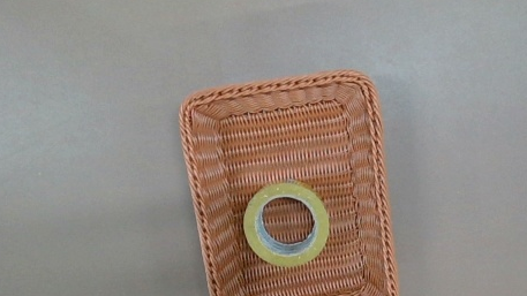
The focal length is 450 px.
<question>If only a small patch of counter is free, is the tape the better one to put there rather than the basket @ x=309, y=129?
a. yes b. no</question>
<answer>a</answer>
<question>To fill a windowsill from end to end, which would you need a greater number of, the basket @ x=309, y=129 or the tape?
a. the basket b. the tape</question>
<answer>b</answer>
